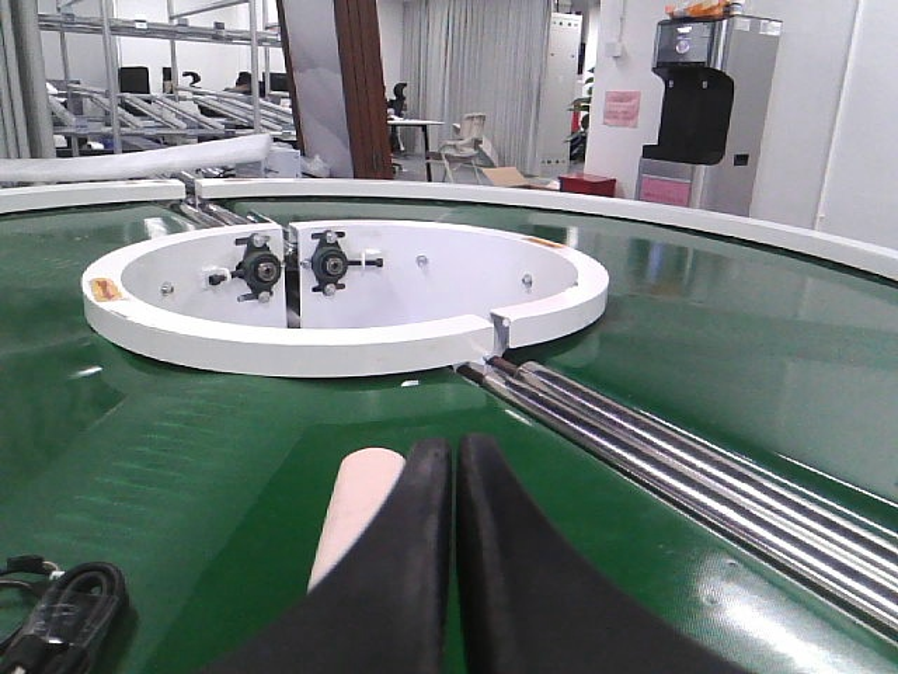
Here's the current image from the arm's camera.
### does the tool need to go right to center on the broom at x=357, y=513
No.

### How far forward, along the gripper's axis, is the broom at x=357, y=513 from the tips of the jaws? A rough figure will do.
Only counting the approach direction, the broom at x=357, y=513 is forward of the fingertip plane by 0.18 metres.

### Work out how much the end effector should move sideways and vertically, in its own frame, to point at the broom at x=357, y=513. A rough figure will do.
To center the broom at x=357, y=513 on the tool axis, the gripper moves 0.04 metres left and 0.14 metres down.

